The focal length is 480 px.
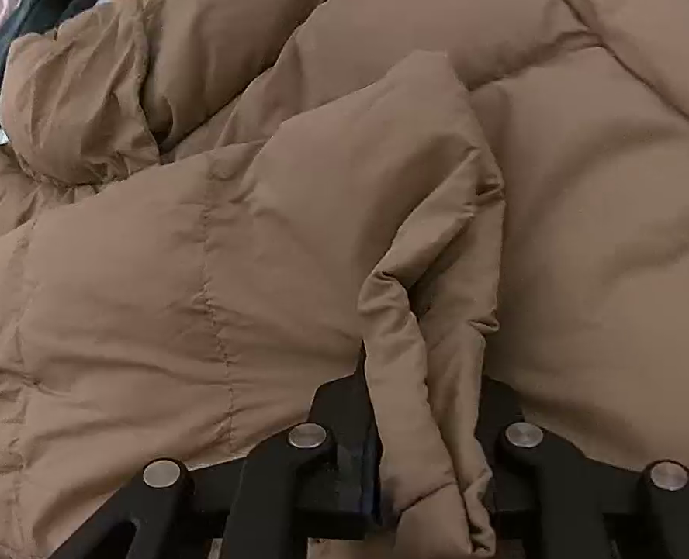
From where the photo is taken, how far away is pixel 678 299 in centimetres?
8.2

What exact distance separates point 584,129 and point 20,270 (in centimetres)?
20.8

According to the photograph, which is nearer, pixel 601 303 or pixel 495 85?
pixel 601 303

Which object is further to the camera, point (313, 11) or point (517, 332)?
point (313, 11)

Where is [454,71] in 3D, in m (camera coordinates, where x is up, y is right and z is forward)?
(0.059, 0.030, 0.125)

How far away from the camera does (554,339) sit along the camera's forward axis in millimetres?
94

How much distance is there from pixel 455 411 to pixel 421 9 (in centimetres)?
11.9

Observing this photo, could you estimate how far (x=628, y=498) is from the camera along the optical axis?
2.48 inches

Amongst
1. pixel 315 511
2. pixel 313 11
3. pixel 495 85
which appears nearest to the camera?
pixel 315 511

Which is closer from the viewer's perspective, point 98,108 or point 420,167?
point 420,167

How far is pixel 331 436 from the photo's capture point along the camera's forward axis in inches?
3.20

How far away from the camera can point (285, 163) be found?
0.127 m

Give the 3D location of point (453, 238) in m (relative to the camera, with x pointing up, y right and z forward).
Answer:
(0.009, 0.023, 0.100)

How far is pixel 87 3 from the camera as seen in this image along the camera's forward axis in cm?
37.5

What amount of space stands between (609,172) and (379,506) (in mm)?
87

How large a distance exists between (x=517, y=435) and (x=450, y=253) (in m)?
0.043

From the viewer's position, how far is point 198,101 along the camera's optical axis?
17.3cm

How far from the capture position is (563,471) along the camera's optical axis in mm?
66

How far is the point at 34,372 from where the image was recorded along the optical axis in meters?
0.142

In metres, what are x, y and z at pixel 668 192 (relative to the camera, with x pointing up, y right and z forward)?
(0.018, 0.072, 0.089)

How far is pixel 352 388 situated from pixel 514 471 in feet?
0.117

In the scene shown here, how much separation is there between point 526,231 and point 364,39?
0.275ft

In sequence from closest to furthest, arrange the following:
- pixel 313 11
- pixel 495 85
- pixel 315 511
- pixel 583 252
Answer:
pixel 315 511
pixel 583 252
pixel 495 85
pixel 313 11
